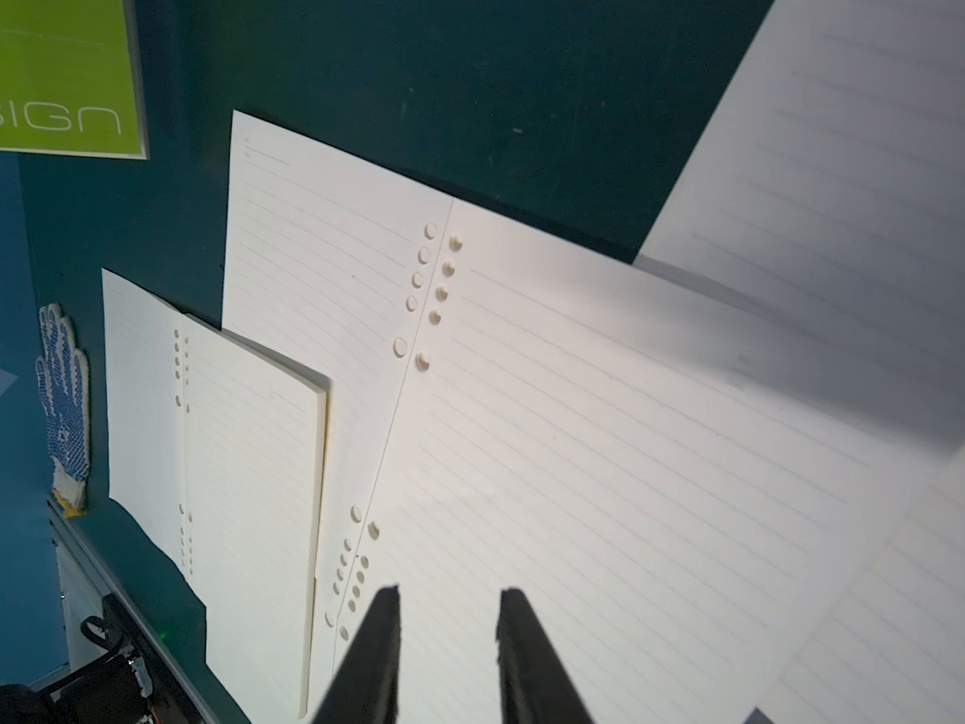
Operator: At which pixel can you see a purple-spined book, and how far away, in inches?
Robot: No purple-spined book in this image.
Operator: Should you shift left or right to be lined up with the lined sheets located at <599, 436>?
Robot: right
